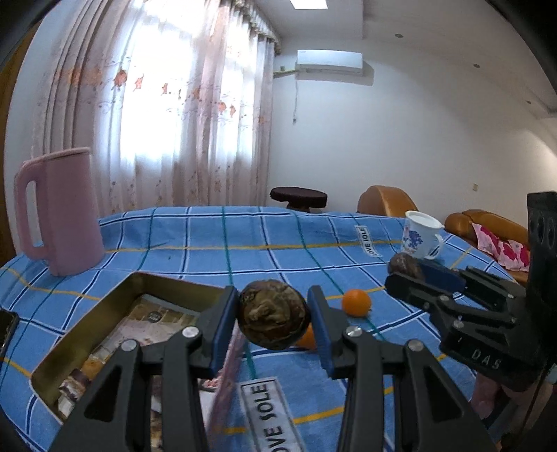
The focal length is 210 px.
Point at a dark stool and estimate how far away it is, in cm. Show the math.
Location: (298, 197)
Edge pixels: (270, 194), (326, 203)
Apparent size = sqrt((326 - 270)**2 + (203 - 194)**2) = 57 px
True size ~ 59.2 cm
Depth = focal length * true size / apparent size = 210 * 59.2 / 57 = 218.1 cm
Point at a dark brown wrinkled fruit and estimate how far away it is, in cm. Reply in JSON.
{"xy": [273, 318], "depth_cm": 10.0}
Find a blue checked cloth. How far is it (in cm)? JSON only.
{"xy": [244, 243], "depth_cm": 41.1}
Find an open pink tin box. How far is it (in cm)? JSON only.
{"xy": [115, 313], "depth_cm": 18.1}
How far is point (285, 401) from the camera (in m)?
0.139
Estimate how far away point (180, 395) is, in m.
0.045
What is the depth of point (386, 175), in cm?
222.4
